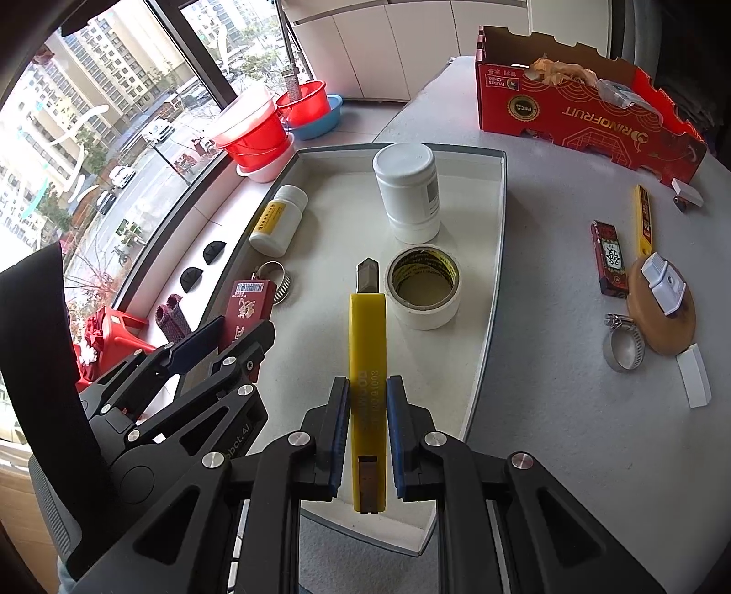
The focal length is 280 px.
> How far away does the spot at [421, 376] sit from the point where this was shot? Measure in cm.
17 cm.
> Which has more distance from the camera: the spot at [574, 172] or the spot at [447, 120]?
The spot at [447, 120].
> The spot at [226, 170] vs the spot at [262, 82], which is nearer the lens?
The spot at [262, 82].
> farther from camera: the spot at [538, 384] than the spot at [236, 292]?
No.
> Distance from the spot at [538, 384] to the spot at [236, 292]? Measure in cm.
21 cm.
